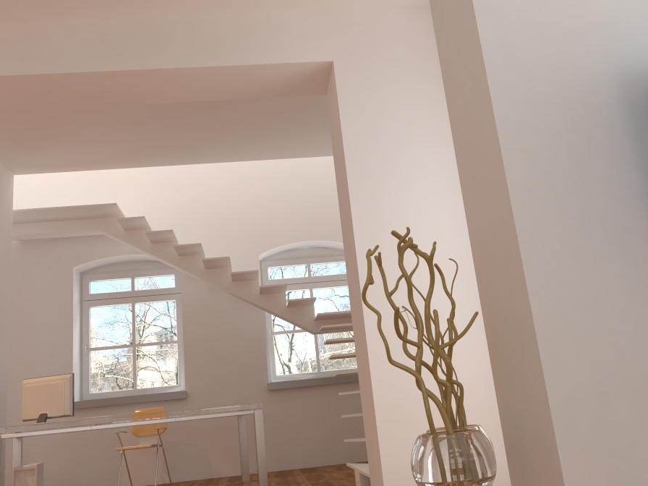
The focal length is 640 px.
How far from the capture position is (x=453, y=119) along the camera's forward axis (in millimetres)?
2098

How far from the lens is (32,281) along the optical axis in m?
7.79

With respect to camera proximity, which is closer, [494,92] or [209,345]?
[494,92]

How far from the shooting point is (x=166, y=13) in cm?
444

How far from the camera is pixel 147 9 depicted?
4374mm

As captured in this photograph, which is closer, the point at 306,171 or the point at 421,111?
the point at 421,111

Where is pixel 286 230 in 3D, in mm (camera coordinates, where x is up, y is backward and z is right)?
(164, -8273, -482)

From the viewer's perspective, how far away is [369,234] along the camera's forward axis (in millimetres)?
4212

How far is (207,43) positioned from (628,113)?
3.31 metres

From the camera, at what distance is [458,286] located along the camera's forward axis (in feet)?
13.7

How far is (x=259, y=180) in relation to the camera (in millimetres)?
8417

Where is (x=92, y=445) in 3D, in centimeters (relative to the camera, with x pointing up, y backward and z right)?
(-233, -738, -266)

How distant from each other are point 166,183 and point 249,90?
3807 mm

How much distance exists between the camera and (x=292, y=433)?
7.63m

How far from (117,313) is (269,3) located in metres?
6.68

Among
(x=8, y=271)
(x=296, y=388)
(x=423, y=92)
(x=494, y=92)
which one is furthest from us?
(x=296, y=388)

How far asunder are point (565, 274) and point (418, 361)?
44cm

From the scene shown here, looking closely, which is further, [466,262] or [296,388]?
[296,388]

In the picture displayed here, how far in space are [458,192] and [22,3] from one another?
10.3ft

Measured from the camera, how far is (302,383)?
7712 millimetres

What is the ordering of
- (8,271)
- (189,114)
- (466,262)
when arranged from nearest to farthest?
(466,262)
(189,114)
(8,271)

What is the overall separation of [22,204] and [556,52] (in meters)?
7.64

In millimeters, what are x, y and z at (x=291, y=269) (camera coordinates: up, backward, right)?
(-423, -10298, -529)
